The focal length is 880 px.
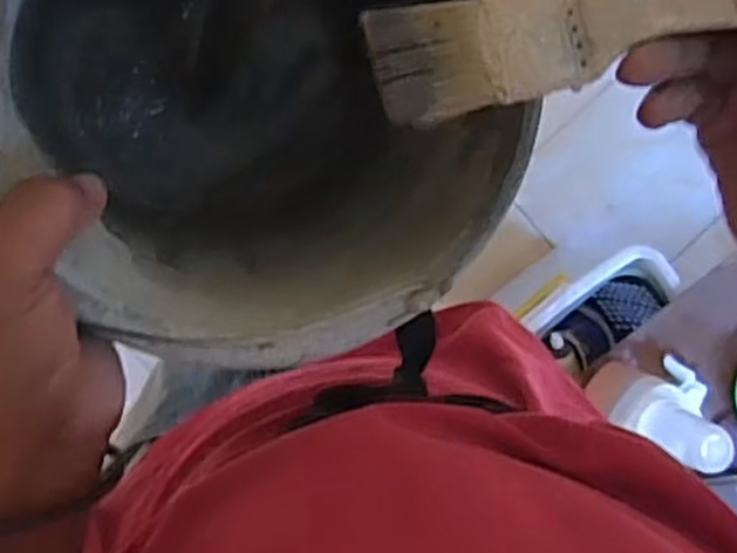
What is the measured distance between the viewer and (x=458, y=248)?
0.384 metres

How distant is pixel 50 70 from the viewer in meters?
0.448

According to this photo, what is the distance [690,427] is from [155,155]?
100.5cm

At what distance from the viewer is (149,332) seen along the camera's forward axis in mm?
332

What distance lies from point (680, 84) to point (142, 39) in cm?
28.5

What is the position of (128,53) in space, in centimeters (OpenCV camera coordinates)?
(-12.8, -12.0, 46.3)

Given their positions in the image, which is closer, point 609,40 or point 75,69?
point 609,40

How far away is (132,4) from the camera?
1.500 ft

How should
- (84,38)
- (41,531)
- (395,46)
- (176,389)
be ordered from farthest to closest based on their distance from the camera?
(176,389) > (84,38) > (41,531) > (395,46)

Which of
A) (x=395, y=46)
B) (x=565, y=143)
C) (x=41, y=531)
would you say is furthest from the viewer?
(x=565, y=143)

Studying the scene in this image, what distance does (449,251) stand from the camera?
38.2 centimetres

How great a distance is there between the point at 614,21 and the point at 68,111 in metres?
0.292

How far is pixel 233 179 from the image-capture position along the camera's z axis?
1.608 feet

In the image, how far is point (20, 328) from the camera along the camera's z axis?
28.7 cm

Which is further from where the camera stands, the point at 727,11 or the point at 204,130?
the point at 204,130

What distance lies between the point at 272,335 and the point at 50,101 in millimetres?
195

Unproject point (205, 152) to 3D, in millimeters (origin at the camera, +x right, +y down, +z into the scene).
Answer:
(-90, -69, 485)

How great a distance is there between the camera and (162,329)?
0.334 m

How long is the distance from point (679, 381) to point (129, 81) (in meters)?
1.157

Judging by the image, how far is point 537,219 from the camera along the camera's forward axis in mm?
1858

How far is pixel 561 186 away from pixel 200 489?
60.60 inches

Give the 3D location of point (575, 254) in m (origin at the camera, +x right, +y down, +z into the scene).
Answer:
(0.435, -0.049, 1.841)

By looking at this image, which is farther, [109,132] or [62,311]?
[109,132]
